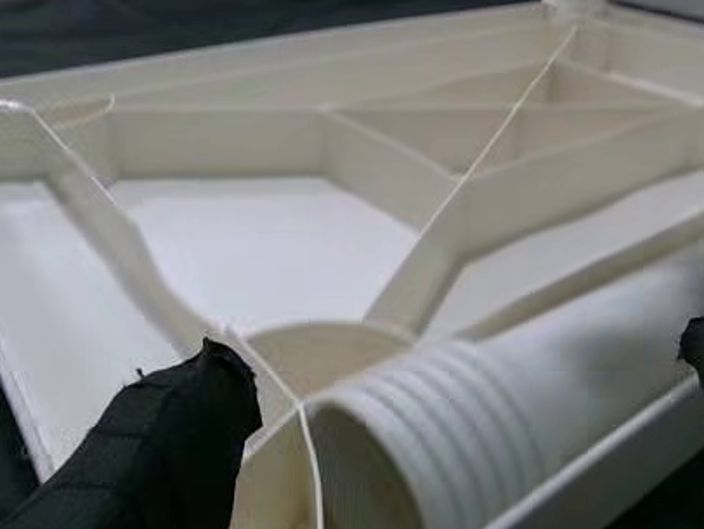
How far does pixel (430, 406) lie from the point of view of this shot? (in centimeters)
Answer:
13.3 centimeters
Judge whether pixel (80, 248) lies more than 60 centimeters away from the camera.
Answer:
nope
What's the distance from my viewpoint to pixel (85, 465)? (in centimeters)
Answer:
7.0 centimeters
what is distance of pixel (507, 309) to the camera
(in centimeters)
Answer:
17.4 centimeters
Quick one: depth of pixel (373, 401)? (in centimeters)
Answer:
13.3 centimeters
